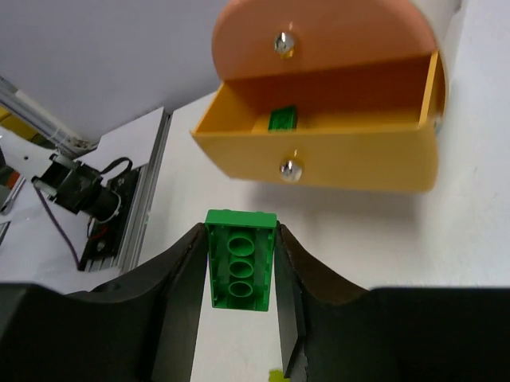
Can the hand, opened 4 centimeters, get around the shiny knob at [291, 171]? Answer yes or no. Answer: yes
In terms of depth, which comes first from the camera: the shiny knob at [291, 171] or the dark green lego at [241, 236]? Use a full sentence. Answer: When the shiny knob at [291, 171] and the dark green lego at [241, 236] are compared by distance to the camera, the closer is the dark green lego.
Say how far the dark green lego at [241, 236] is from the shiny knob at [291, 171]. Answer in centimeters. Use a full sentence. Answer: The actual distance between the dark green lego at [241, 236] and the shiny knob at [291, 171] is close to 14.8 centimeters.
